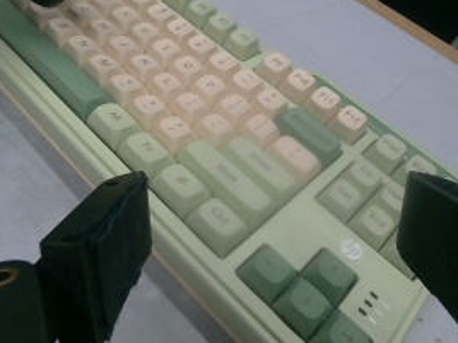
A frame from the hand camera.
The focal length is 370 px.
> After a quarter turn counterclockwise, is the Ctrl key at (214, 222) above or below the green space bar?
Above
> If someone at the camera is told to take the leftmost of the two, which do they pick, the Ctrl key at (214, 222) or the green space bar?
The green space bar
